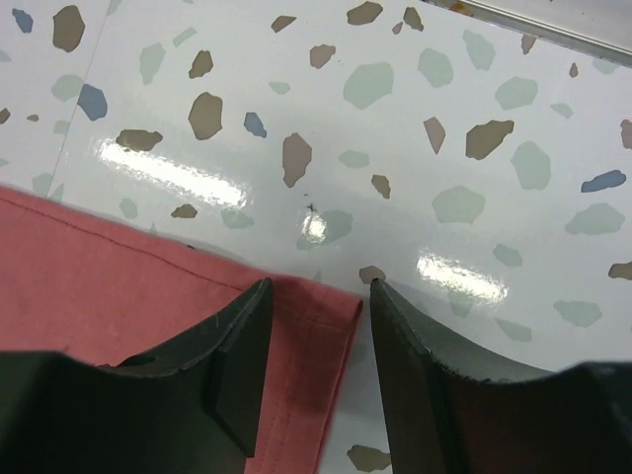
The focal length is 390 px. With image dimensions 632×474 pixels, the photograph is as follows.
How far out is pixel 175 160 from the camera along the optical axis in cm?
15.9

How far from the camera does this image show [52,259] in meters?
0.16

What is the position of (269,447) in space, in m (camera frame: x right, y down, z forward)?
(-0.022, 0.084, 0.158)

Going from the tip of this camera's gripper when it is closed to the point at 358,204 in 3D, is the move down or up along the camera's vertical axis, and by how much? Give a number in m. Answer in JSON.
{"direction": "up", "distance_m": 0.033}

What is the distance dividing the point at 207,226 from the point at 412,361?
4.12 inches

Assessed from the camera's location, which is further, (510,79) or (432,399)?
(510,79)

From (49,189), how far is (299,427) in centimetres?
14.5

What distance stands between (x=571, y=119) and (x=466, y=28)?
5.3 centimetres

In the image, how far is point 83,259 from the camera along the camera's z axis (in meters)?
0.16

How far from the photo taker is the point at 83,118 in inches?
6.37

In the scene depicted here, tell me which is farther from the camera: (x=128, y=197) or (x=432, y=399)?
(x=128, y=197)

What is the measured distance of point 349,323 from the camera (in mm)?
153

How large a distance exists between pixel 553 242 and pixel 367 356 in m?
0.08

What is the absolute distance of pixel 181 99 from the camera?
0.16 metres

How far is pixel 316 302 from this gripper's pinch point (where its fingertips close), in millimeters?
8

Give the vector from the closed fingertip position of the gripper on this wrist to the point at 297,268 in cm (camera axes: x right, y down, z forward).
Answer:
(-0.9, -0.8, 0.6)

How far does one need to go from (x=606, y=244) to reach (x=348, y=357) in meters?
0.11

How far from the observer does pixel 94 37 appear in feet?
0.53

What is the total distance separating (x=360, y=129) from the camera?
15.2 cm

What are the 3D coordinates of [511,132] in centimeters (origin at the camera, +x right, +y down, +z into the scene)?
(7.1, -4.2, 14.7)

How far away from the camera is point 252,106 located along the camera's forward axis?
15.6 centimetres

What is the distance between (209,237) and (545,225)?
0.13m

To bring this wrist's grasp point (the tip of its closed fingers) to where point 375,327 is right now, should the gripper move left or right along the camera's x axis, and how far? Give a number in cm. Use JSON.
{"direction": "right", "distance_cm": 2.0}

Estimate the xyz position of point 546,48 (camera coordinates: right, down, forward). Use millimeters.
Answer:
(84, -74, 146)

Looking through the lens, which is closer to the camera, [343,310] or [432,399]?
[432,399]
